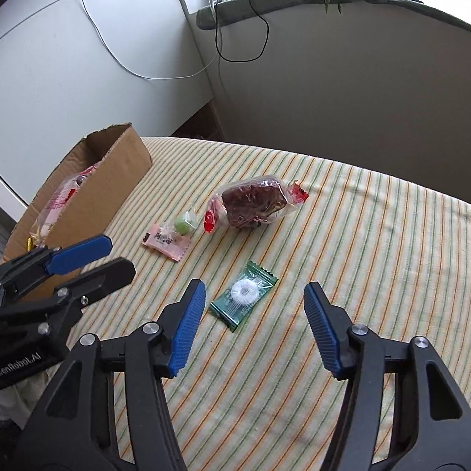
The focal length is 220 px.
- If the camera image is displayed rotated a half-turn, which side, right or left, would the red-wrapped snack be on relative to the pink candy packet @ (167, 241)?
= left
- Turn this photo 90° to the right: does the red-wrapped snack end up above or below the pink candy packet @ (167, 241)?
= below
